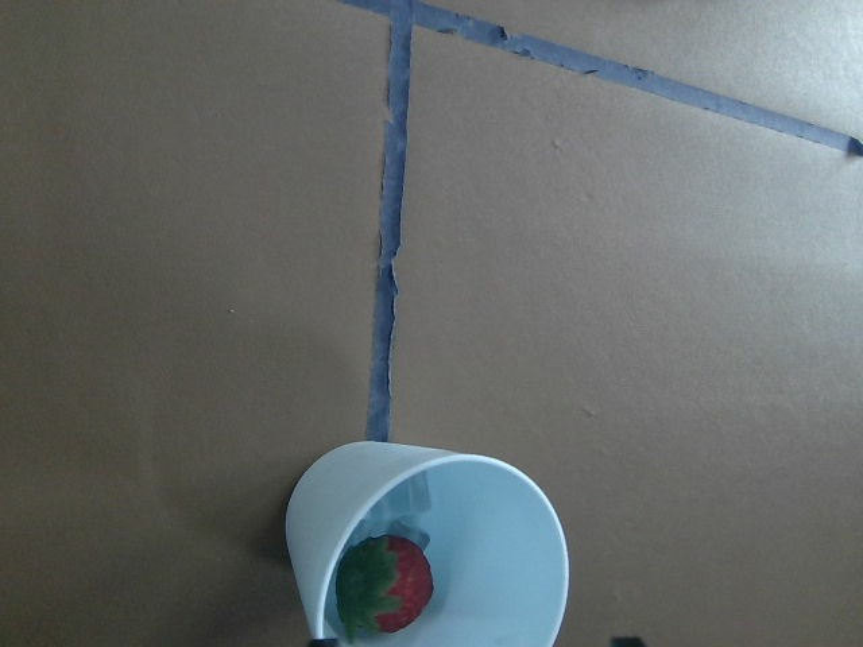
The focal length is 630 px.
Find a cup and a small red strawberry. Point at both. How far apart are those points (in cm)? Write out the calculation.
Cup: pixel (487, 526), depth ≈ 21.6 cm
Small red strawberry: pixel (384, 587), depth ≈ 22.2 cm
Difference in the image plane ≈ 4.3 cm
Depth difference = 22.2 − 21.6 = 0.6 cm
Straight-line distance = √(difference in the image plane² + depth difference²) = √(4.3² + 0.6²) = 4.3 cm
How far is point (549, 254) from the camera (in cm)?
28.5
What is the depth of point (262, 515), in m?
0.23
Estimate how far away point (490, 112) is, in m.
0.27
